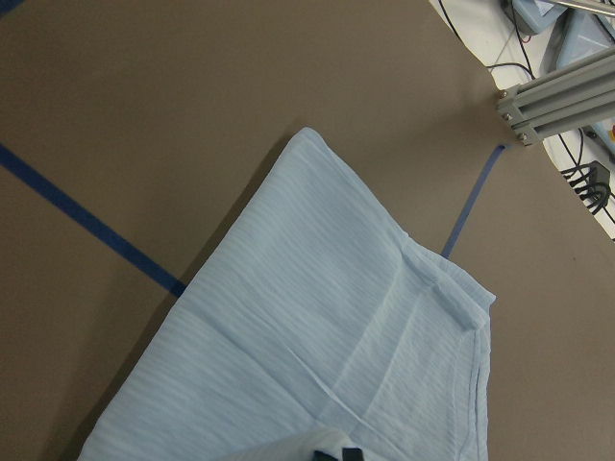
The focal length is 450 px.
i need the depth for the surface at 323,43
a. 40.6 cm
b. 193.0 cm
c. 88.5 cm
a. 40.6 cm
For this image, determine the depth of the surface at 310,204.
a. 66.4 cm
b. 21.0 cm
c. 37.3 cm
c. 37.3 cm
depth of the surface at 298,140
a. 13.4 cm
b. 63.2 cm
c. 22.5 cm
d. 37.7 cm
d. 37.7 cm
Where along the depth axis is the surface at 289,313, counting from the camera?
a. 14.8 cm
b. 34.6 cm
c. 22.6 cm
b. 34.6 cm
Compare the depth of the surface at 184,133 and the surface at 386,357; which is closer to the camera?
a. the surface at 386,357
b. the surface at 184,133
b. the surface at 184,133
